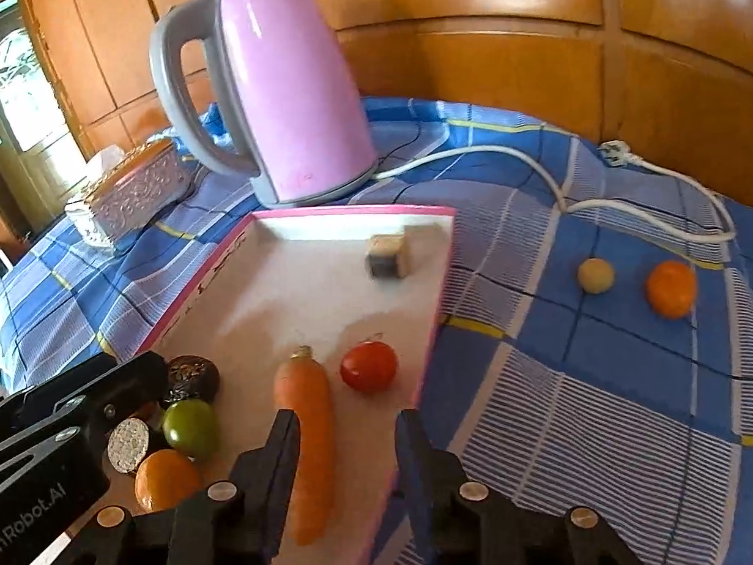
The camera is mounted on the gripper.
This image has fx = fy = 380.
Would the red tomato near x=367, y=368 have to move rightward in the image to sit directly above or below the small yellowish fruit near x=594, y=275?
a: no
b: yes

b

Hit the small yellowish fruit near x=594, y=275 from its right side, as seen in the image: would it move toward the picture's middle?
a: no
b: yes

b

